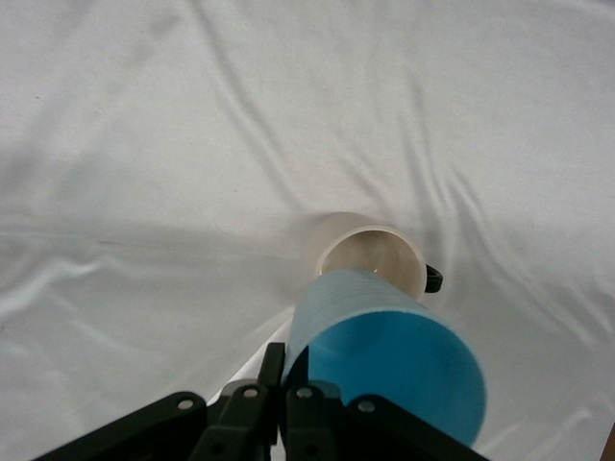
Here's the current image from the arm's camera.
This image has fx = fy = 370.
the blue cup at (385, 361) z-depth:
8.0 inches.
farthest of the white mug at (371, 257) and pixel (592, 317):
Pixel (592, 317).
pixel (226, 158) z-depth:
13.5 inches.
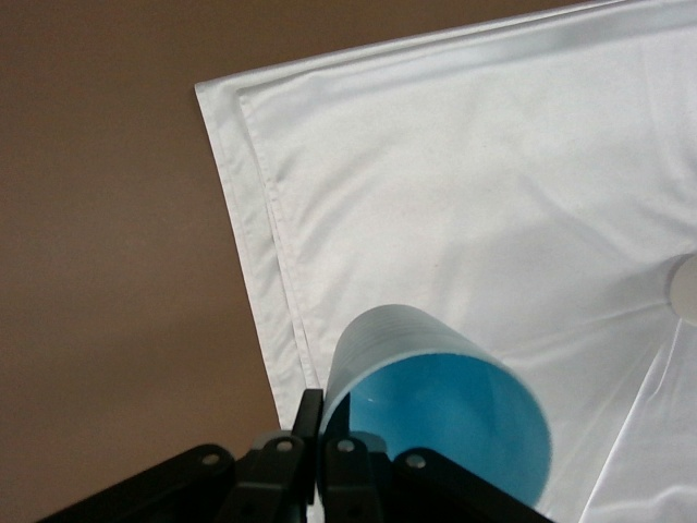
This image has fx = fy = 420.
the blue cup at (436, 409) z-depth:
8.0 inches.
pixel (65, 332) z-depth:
18.4 inches.
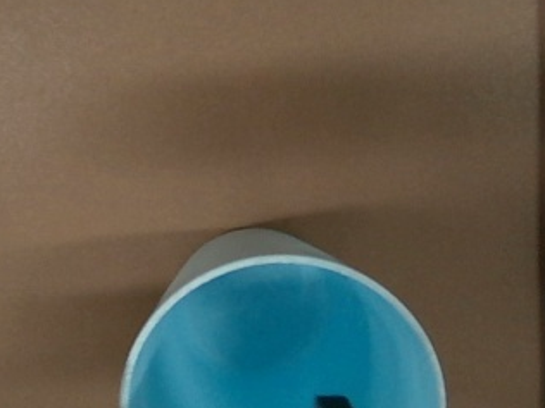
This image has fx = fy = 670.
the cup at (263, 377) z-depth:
9.5 inches.
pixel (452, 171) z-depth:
9.5 inches.
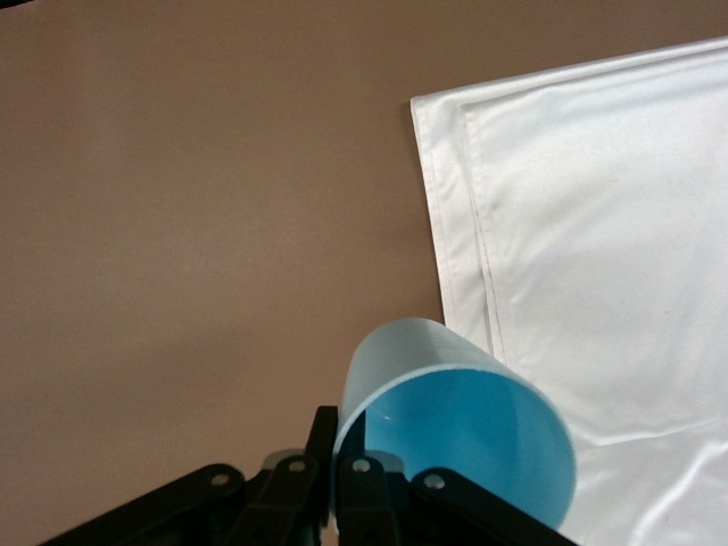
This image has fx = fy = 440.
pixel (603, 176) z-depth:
16.3 inches.
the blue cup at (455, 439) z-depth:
7.9 inches.
